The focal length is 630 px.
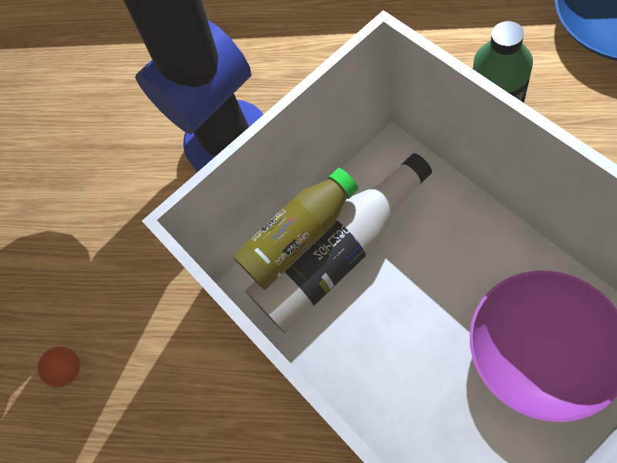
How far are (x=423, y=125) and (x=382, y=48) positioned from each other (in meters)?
0.105

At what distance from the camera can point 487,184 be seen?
0.667 meters

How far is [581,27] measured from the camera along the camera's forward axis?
29.37 inches

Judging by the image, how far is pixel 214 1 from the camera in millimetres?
876

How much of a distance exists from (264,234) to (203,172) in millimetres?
85

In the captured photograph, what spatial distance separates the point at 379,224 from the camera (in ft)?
2.102

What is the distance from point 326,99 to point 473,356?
11.03 inches

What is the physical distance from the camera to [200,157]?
0.729 m

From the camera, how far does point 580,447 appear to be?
1.861 ft

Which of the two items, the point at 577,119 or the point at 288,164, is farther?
the point at 577,119

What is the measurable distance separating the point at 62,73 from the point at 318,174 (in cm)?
42.0

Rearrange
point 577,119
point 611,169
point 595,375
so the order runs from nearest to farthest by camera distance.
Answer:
point 611,169 → point 595,375 → point 577,119

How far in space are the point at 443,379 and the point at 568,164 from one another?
23.4 cm

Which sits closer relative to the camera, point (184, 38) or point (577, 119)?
point (184, 38)

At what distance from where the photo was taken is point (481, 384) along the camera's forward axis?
1.980ft

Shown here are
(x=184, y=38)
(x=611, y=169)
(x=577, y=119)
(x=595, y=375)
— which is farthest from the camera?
(x=577, y=119)

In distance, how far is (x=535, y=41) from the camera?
2.487 feet

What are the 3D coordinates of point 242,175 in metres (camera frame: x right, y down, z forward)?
(-0.062, -0.053, 0.594)

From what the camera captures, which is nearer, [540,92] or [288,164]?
[288,164]

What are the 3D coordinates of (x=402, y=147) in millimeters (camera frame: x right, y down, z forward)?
(108, -98, 726)

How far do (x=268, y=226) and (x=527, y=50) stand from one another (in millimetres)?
313

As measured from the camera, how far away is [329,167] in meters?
0.706

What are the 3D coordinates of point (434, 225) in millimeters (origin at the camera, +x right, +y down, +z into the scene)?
(136, -6, 679)
